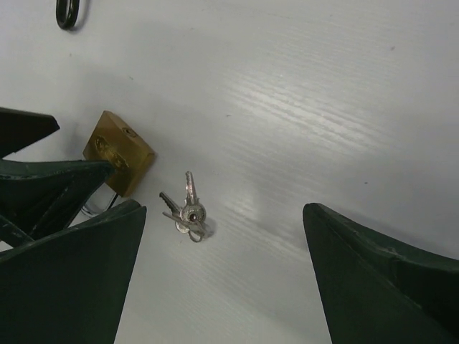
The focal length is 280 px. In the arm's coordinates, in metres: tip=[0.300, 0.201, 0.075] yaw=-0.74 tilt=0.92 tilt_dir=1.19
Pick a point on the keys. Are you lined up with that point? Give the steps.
Keys: at (188, 213)
Where the gripper would land if lowered straight down: (261, 192)
Gap right in the image: about -0.061 m
Gap up in the image: about -0.021 m
Image right, in the arm's axes = (cos(yaw), sin(yaw)) = (cos(-0.74), sin(-0.74)) = (0.738, -0.674)
Image up, in the arm's axes = (-sin(yaw), cos(yaw)) = (0.674, 0.738)
Move = gap right * image right + gap up * image up = -0.061 * (0.738, -0.674) + (-0.021) * (0.674, 0.738) = (-0.059, 0.026) m
New position = tip + move = (0.300, 0.201) + (-0.059, 0.026) = (0.241, 0.227) m
Length of the move = sqrt((-0.059)^2 + 0.026^2) = 0.064 m
Lined up (within 0.02 m)? 0.064 >= 0.02, so no
